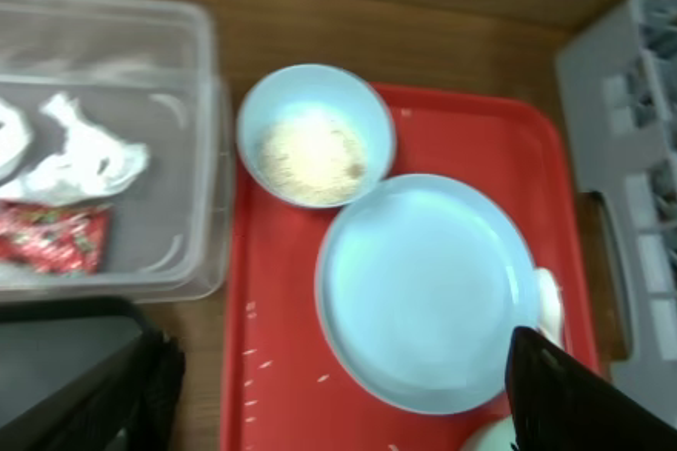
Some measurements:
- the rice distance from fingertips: 33 cm.
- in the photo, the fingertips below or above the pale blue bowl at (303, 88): Below.
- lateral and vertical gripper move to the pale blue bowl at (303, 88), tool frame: 3 cm to the left; 5 cm down.
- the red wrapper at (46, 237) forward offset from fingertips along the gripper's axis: 22 cm.
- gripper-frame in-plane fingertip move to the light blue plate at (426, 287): 7 cm to the right; 19 cm down.
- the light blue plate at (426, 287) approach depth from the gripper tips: 26 cm.
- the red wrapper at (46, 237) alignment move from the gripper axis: 21 cm to the left; 12 cm down.
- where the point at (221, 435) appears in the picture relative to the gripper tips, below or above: Below.
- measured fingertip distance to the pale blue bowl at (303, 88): 34 cm.
